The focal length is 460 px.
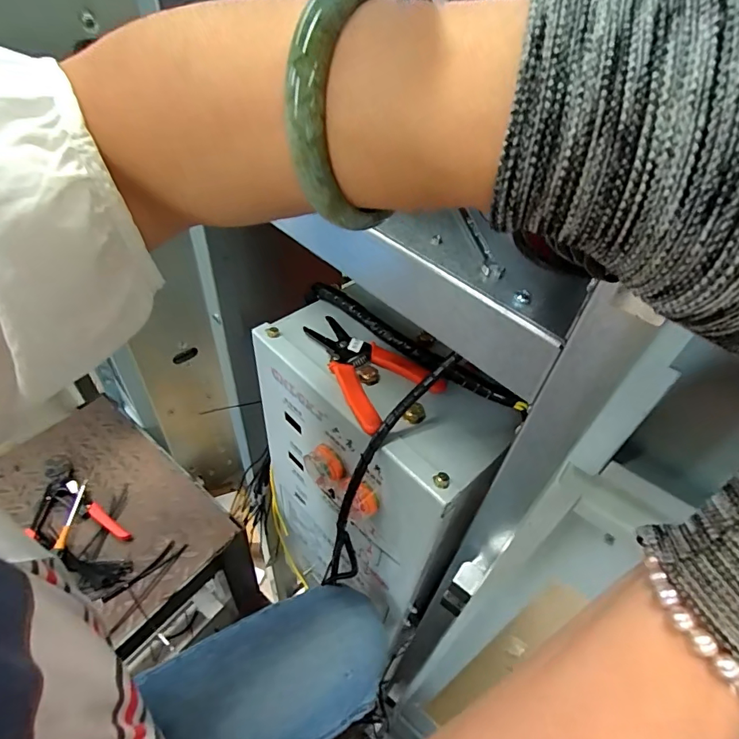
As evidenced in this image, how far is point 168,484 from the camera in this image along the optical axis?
2.395 ft

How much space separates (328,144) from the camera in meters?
0.14

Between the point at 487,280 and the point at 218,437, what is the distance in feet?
5.18

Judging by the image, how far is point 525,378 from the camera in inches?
11.24

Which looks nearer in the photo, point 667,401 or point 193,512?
point 667,401

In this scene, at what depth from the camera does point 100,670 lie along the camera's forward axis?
0.23 m

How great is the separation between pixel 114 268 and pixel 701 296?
0.713ft

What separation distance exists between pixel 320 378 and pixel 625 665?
1.134 ft

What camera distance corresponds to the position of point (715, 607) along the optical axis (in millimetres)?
122

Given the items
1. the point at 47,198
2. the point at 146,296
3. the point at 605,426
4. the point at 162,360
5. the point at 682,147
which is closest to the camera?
the point at 682,147

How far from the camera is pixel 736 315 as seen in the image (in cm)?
9.8

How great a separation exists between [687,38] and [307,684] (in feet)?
1.81

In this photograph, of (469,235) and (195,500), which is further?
(195,500)

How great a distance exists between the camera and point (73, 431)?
0.77 meters

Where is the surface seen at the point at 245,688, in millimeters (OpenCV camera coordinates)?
(-124, 318, 458)

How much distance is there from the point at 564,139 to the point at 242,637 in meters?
0.55

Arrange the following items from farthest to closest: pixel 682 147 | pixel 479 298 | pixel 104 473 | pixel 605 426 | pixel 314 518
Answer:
pixel 104 473 > pixel 314 518 > pixel 479 298 > pixel 605 426 > pixel 682 147

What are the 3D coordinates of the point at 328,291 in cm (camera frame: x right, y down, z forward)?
(-4.6, -8.8, 51.5)

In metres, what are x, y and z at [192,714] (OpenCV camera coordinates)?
(-0.173, 0.337, 0.449)

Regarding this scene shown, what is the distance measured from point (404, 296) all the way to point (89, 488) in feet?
2.08

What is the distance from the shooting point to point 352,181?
5.78 inches

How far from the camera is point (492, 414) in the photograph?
0.43 meters
